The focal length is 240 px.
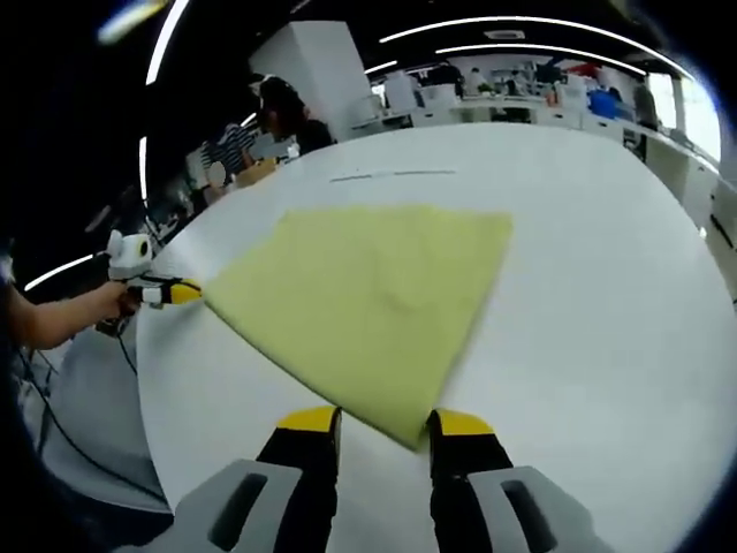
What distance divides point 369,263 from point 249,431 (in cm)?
17.4

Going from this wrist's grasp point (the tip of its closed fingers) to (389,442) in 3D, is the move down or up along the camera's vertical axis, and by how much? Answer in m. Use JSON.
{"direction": "down", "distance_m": 0.022}

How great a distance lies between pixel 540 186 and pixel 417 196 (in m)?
0.174

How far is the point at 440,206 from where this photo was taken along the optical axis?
0.896 ft

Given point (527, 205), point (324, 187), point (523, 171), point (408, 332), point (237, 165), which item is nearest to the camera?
point (408, 332)

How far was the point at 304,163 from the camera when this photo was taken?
0.931m

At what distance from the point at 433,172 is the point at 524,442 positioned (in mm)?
398

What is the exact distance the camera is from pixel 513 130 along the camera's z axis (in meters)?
0.518

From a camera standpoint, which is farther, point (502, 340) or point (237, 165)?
point (237, 165)

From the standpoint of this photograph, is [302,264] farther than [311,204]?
No

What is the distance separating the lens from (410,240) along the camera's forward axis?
0.231 metres

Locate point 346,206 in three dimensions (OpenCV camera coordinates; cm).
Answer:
(-5.2, -13.3, 35.0)

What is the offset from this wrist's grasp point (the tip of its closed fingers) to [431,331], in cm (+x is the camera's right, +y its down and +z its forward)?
(2.1, -3.2, 2.5)

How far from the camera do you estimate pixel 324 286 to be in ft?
0.719

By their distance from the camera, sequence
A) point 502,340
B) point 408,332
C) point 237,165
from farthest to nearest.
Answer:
point 237,165 > point 408,332 > point 502,340

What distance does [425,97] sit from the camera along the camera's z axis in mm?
1747

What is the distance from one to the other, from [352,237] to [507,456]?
0.816 ft

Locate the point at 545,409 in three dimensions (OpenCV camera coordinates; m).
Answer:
(0.084, 0.059, 0.094)

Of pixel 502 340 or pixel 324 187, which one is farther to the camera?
pixel 324 187

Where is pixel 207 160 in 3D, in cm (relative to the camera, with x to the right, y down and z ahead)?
(-137.2, -106.8, 135.9)

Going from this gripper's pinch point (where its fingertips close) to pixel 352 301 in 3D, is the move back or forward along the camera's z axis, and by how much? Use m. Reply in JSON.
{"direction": "forward", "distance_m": 0.066}

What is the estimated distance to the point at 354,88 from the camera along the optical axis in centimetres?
226.9

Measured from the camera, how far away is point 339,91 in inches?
84.57

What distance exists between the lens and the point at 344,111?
7.529ft

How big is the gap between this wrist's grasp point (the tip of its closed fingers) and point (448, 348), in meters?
0.040

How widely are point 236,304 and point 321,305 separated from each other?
0.129 meters

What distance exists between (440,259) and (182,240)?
1.260 metres
